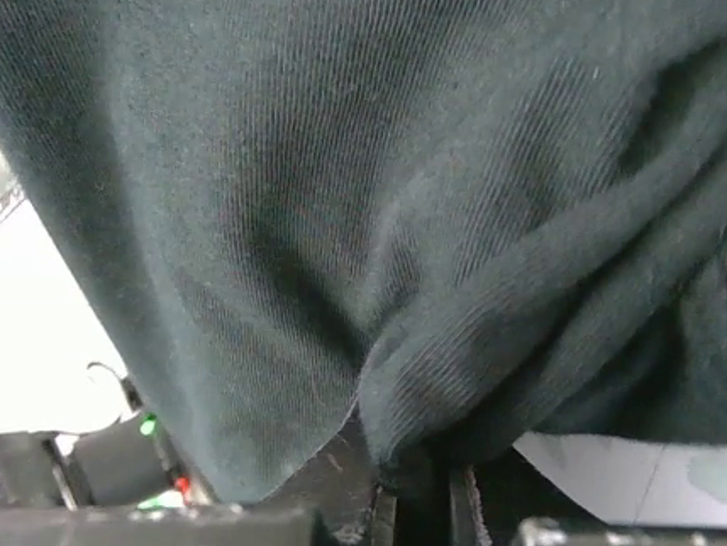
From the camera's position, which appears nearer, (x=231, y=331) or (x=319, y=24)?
(x=319, y=24)

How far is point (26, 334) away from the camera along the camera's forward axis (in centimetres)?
71.3

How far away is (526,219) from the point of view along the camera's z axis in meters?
0.09

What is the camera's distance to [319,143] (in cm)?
11.1

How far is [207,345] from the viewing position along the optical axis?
0.14 metres

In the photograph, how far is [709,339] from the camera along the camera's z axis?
8.9 centimetres

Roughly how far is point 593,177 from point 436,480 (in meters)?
0.05

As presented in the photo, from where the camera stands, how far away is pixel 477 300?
8.8 centimetres

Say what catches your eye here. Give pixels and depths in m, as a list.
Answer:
- black cloth (436, 150): 0.099 m

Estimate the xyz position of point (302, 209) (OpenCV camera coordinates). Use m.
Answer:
(-0.010, -0.011, 0.119)

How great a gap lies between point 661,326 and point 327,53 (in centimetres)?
6.4

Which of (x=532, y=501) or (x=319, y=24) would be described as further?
(x=319, y=24)

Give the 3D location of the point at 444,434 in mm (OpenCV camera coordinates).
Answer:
(12, 24, 98)

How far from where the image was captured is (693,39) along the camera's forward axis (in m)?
0.07

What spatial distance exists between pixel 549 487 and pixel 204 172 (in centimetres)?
8.1

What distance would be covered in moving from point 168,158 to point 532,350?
0.08 meters

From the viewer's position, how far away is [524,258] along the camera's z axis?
0.09 m

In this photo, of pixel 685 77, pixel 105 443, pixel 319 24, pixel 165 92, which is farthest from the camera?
pixel 105 443
